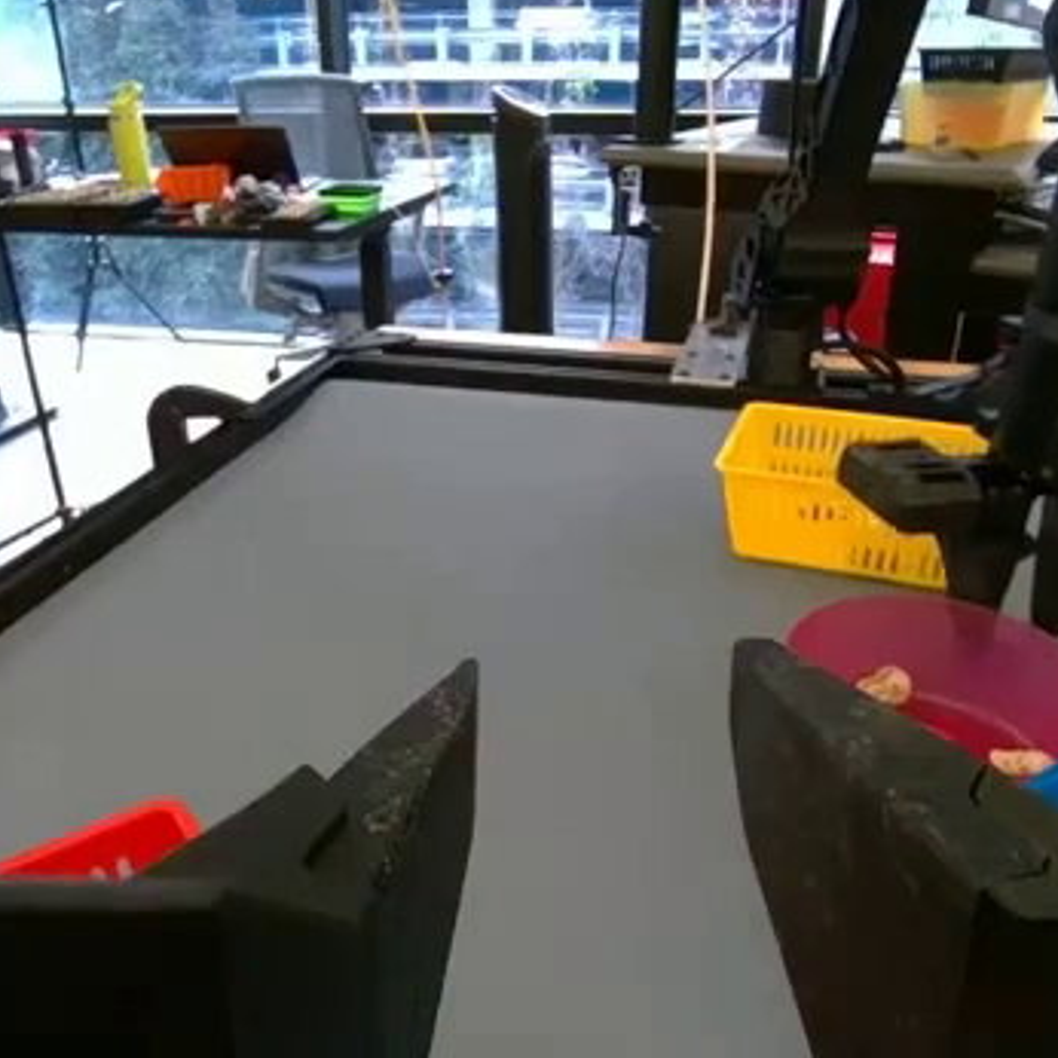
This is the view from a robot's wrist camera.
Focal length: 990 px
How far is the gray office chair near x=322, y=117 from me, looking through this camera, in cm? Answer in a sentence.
From where the picture was taken, the gray office chair near x=322, y=117 is about 335.9 cm away.
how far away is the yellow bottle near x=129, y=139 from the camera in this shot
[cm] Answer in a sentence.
The z-distance from the camera to the yellow bottle near x=129, y=139 is 245.3 cm.
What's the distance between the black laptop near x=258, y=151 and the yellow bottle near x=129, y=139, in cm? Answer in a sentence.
Measured point to point, the black laptop near x=258, y=151 and the yellow bottle near x=129, y=139 are 32.4 cm apart.
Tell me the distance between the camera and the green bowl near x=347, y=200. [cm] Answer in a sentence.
From where the picture was taken, the green bowl near x=347, y=200 is about 235.4 cm away.
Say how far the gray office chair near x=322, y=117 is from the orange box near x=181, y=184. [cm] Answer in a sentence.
Measured point to point, the gray office chair near x=322, y=117 and the orange box near x=181, y=184 are 115.9 cm apart.
